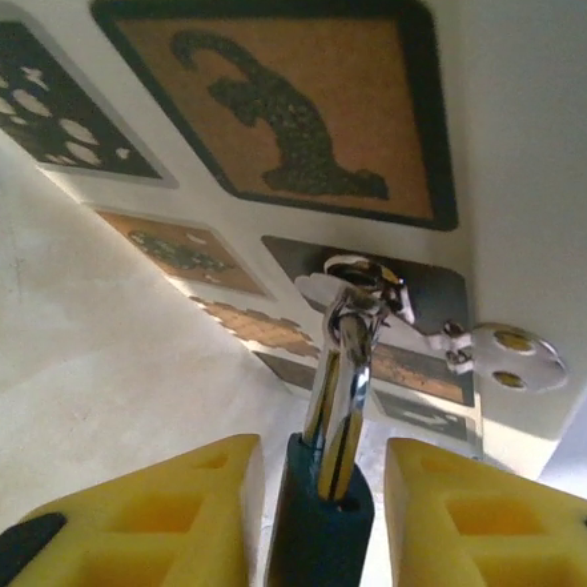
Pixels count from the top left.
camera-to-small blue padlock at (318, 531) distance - 7.7 centimeters.
